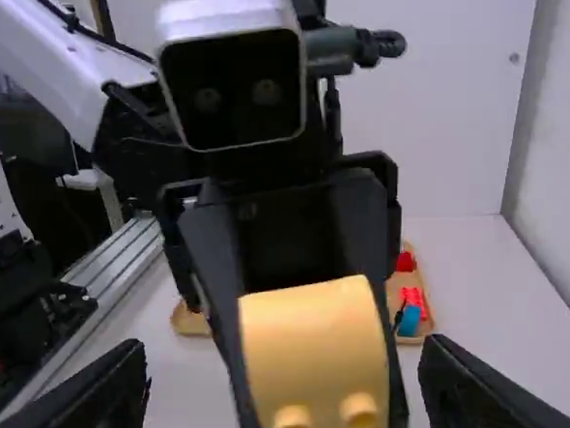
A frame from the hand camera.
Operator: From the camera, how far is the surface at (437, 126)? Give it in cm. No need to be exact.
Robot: approx. 75 centimeters
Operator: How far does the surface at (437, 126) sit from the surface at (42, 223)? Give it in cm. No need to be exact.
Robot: approx. 118 centimeters
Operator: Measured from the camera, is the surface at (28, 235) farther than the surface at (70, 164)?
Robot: no
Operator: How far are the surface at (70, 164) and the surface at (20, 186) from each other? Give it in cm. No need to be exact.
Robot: approx. 20 centimeters
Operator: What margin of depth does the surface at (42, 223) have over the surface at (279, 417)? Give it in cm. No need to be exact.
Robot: approx. 111 centimeters
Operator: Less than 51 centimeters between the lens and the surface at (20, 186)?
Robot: no
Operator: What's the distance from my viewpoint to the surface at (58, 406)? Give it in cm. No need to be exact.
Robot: approx. 6 centimeters
